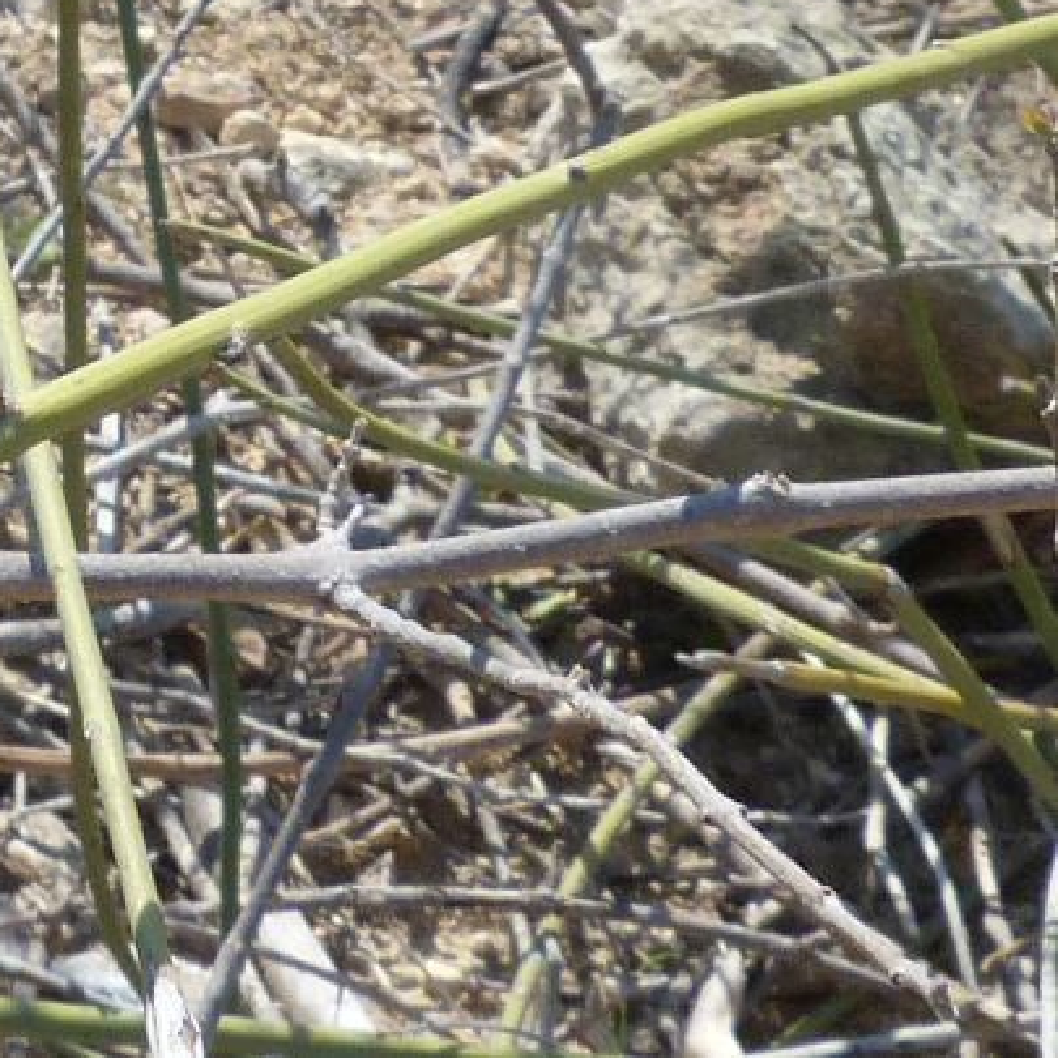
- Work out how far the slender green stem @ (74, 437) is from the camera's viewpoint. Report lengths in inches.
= 24.8
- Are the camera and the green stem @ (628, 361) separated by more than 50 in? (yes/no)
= No.
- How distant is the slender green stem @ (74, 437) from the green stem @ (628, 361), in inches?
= 7.8
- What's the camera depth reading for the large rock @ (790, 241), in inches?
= 34.5
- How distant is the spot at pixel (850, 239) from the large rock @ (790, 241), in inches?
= 0.6
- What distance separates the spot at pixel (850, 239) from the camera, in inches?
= 34.2
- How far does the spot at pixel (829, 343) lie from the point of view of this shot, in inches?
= 34.1
